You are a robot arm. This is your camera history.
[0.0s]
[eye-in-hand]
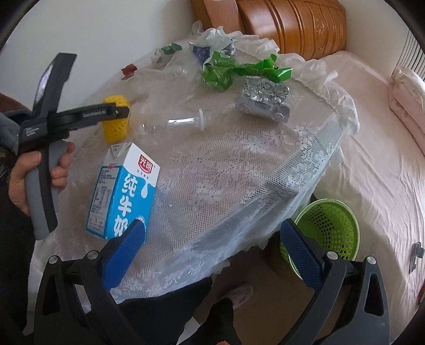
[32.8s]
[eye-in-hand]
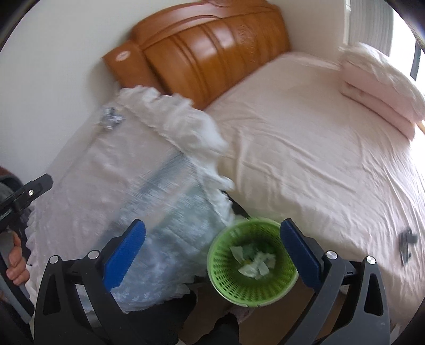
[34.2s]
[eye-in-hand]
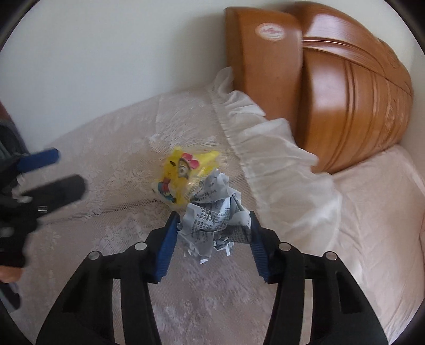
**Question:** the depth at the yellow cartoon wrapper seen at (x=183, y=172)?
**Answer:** That's 152 mm.

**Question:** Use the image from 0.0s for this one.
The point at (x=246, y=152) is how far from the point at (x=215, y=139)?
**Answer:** Roughly 47 mm.

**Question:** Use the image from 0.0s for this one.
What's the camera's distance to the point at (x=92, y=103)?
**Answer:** 370 mm from the camera.

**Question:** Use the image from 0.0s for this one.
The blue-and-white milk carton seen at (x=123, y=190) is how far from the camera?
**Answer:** 148 mm, roughly.

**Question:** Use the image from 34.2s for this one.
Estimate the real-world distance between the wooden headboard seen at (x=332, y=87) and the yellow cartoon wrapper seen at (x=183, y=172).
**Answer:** I'd say 382 mm.

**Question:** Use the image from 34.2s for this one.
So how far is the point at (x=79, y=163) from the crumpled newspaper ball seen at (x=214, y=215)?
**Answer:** Just about 288 mm.

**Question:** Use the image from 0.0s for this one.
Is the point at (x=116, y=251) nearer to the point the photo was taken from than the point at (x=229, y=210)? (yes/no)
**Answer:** yes

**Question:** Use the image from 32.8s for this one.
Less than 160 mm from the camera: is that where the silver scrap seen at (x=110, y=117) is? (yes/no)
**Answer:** no

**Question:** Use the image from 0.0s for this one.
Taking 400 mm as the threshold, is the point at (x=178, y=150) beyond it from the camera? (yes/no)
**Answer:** no

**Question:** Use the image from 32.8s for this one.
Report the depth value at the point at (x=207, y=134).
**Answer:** I'd estimate 290 mm.

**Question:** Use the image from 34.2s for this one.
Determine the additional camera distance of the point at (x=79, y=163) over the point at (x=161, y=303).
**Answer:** About 122 mm further away.

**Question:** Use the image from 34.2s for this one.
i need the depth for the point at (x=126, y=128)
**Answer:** 275 mm, roughly.

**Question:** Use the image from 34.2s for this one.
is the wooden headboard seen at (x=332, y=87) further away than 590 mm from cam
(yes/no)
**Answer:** no

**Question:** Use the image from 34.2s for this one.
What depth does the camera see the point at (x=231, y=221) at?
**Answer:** Looks like 95 mm.

